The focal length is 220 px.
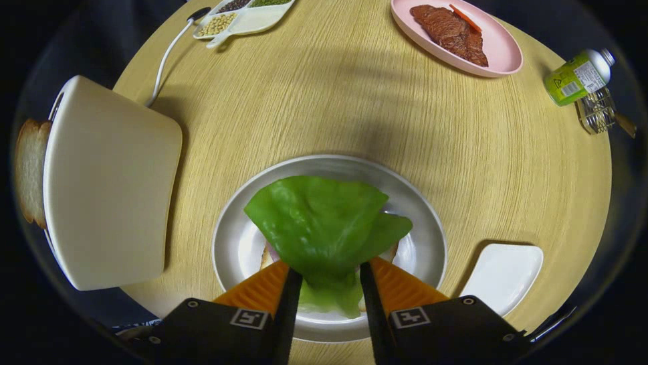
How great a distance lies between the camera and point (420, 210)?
0.570 feet

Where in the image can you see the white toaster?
(108, 187)

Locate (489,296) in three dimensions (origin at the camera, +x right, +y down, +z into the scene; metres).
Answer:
(0.194, 0.162, 0.169)

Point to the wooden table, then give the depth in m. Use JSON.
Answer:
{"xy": [352, 93], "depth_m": 0.214}

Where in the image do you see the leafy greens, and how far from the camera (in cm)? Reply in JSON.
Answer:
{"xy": [323, 226], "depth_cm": 12.8}

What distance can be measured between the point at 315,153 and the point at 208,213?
13.7 cm

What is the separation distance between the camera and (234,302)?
8.6 centimetres

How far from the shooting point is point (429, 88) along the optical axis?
0.207m

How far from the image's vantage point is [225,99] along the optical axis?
225 mm

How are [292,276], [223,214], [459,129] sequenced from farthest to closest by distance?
[459,129], [223,214], [292,276]

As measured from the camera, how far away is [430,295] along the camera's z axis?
0.280ft

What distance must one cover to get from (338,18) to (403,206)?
0.300 m

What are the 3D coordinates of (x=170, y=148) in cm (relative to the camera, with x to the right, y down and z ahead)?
(-16.3, -3.8, 18.9)

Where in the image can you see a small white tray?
(503, 274)

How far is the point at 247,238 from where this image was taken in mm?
190

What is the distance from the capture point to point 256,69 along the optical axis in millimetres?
226

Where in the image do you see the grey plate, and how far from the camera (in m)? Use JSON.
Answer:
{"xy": [426, 234], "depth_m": 0.173}

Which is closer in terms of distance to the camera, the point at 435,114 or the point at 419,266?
the point at 419,266

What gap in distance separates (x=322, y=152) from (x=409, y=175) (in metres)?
0.088

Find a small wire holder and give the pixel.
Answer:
(596, 111)

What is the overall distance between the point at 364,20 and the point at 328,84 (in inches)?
5.85

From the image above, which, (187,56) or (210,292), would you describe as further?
(187,56)

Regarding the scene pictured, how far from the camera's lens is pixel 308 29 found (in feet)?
0.750
